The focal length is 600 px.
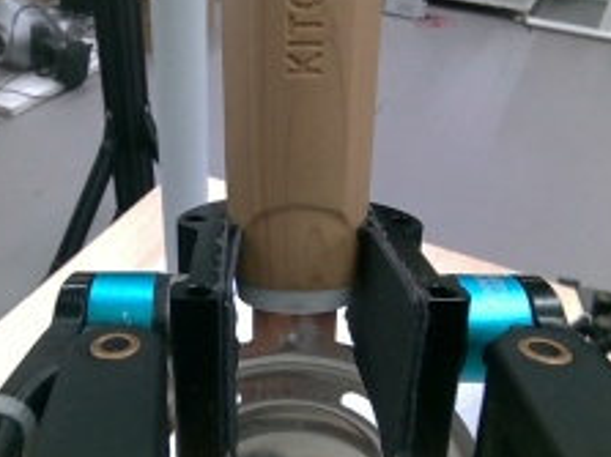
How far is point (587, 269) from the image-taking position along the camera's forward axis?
1592 mm

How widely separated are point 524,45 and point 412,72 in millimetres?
696

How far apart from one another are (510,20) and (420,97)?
1156 mm

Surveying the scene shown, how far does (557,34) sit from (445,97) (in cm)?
104.7

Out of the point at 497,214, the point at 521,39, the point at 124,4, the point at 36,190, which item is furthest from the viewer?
the point at 521,39

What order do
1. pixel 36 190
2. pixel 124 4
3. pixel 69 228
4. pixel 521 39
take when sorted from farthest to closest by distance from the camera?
pixel 521 39 > pixel 36 190 > pixel 69 228 > pixel 124 4

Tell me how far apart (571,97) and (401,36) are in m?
0.813

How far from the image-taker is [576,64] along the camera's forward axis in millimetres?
2724

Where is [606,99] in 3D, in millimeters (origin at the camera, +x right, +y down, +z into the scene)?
(1159, -500, 2444)

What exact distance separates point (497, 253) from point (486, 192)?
28.3cm

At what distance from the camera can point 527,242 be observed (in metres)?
1.659

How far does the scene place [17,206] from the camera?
1564mm

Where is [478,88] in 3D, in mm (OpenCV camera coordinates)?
(672, -552, 2434)

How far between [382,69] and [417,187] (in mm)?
889

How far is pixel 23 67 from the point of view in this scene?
2.122m

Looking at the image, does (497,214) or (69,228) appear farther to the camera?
(497,214)

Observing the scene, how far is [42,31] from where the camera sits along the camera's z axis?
82.27 inches

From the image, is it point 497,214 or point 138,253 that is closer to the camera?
point 138,253

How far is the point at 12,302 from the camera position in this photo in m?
1.289

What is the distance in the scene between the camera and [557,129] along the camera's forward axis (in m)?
2.196

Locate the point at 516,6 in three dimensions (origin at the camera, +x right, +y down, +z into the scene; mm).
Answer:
(1063, -1131, 3152)

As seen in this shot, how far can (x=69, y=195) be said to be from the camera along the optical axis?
1.626 metres

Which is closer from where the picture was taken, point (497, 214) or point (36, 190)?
point (36, 190)
